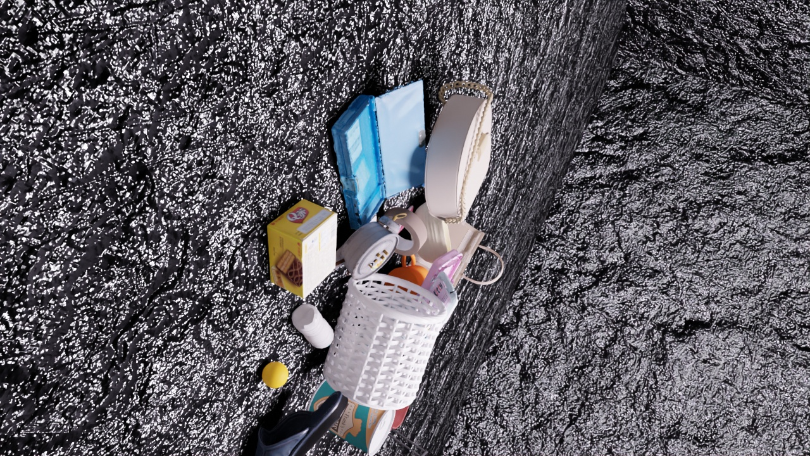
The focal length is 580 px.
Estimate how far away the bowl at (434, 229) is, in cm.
124.9
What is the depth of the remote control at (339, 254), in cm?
102.2
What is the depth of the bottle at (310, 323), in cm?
97.4
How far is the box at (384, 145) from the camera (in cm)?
93.7
